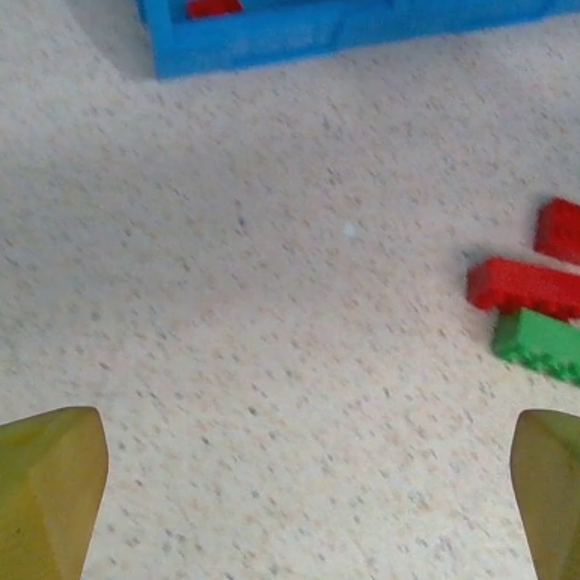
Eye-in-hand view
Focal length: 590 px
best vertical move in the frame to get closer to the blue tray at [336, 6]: up
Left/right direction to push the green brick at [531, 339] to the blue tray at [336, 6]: left.
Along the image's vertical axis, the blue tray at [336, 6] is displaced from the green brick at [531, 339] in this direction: up.
